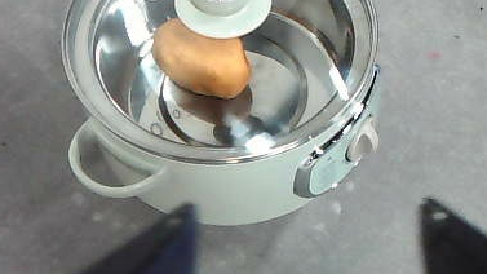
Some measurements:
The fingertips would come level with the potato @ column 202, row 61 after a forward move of 0.339 meters.
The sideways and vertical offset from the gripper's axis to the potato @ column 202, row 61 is 0.085 meters left and 0.063 meters down.
